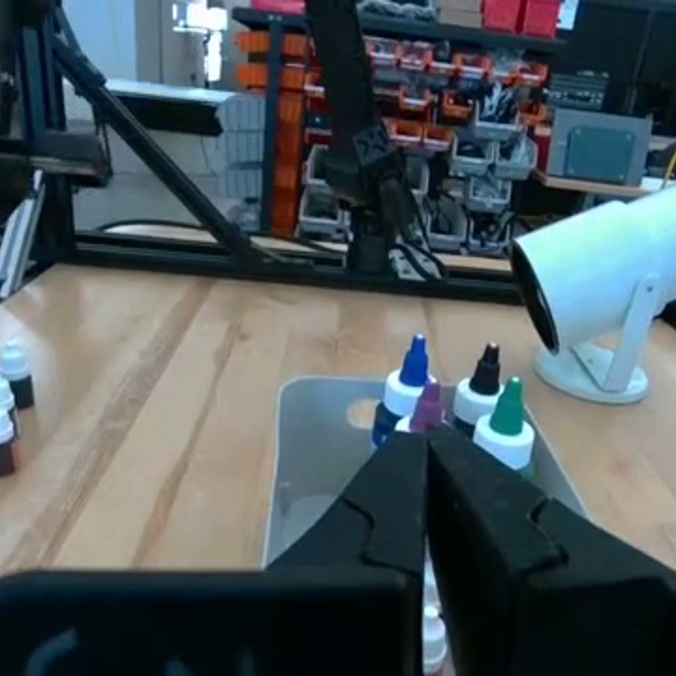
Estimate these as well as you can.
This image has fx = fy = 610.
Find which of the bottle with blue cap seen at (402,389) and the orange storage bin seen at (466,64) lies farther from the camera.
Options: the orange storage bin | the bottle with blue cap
the orange storage bin

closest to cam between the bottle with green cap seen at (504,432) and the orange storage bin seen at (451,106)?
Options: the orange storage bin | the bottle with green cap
the bottle with green cap

